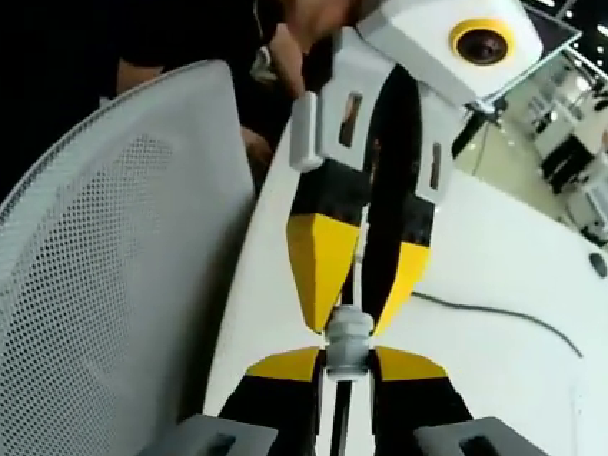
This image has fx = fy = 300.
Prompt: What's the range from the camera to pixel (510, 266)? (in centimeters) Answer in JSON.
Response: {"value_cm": 44.5}

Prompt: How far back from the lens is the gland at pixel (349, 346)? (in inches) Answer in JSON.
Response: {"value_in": 4.5}

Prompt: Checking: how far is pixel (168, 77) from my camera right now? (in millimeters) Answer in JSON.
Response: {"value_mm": 206}

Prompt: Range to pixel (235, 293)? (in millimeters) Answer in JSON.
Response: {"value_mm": 289}

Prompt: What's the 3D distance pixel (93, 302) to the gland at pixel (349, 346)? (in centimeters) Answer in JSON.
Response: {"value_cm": 17.8}

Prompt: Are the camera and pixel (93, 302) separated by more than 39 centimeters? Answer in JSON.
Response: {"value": false}

